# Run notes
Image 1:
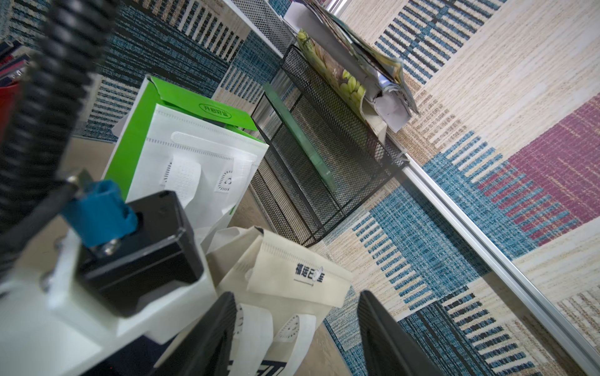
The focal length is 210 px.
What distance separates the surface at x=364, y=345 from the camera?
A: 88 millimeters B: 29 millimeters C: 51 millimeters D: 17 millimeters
A
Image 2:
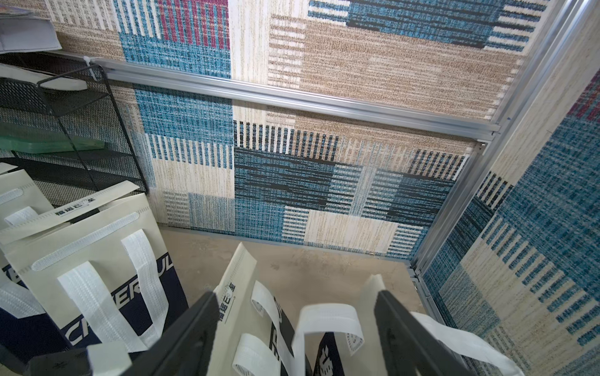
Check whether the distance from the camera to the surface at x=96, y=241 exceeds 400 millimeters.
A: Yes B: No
B
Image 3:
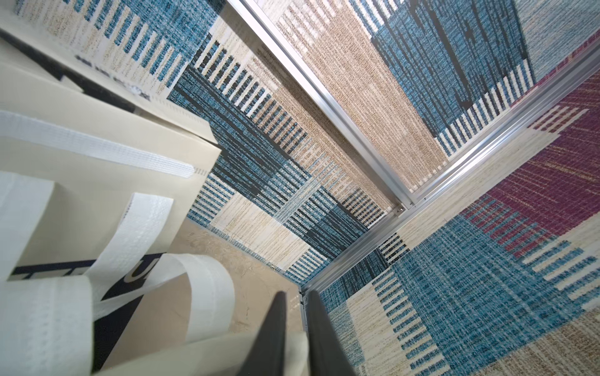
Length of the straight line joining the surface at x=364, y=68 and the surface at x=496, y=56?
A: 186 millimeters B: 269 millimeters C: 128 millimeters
B
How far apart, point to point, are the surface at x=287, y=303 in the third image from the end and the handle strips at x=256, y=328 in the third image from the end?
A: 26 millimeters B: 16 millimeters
A
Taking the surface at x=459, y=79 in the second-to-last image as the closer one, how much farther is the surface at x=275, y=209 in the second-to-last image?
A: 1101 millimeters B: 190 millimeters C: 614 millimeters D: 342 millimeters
B
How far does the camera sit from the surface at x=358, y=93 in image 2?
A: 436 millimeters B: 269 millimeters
A
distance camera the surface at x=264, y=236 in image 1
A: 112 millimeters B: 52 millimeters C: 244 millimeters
A
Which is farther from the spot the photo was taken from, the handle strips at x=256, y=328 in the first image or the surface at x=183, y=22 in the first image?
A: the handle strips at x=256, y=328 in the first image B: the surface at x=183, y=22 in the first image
B
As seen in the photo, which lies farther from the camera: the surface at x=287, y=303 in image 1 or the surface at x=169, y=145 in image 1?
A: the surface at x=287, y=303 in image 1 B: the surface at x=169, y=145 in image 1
B
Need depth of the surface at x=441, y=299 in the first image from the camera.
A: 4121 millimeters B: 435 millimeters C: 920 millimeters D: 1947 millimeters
B
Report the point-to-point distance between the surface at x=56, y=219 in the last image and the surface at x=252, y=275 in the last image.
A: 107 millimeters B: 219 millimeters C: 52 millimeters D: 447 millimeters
D
